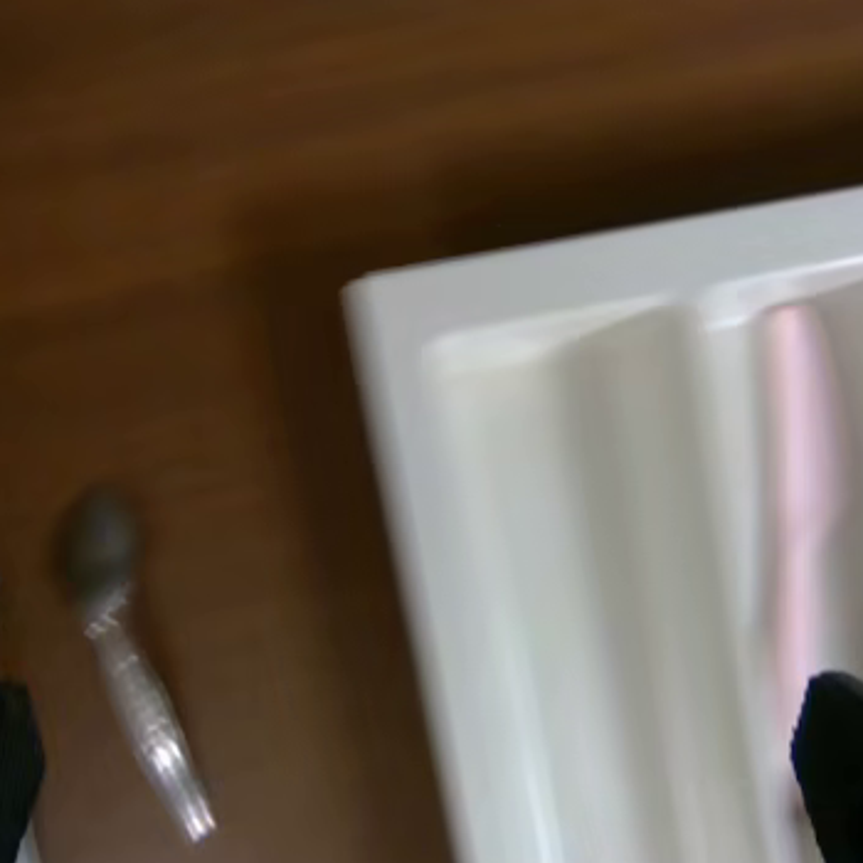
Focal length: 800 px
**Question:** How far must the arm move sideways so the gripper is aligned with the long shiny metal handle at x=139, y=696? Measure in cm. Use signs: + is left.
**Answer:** 10.1

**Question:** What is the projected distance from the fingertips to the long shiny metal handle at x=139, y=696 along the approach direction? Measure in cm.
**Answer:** 14.2

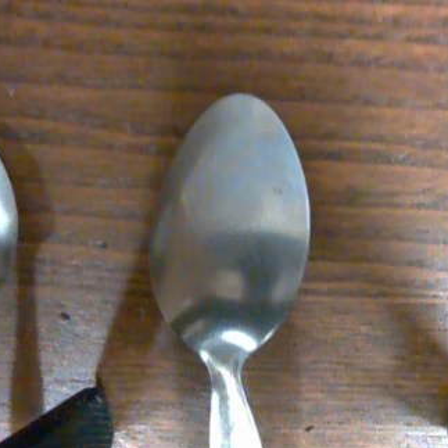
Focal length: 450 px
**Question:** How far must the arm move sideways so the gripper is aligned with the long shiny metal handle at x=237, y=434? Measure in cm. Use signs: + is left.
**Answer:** 0.8

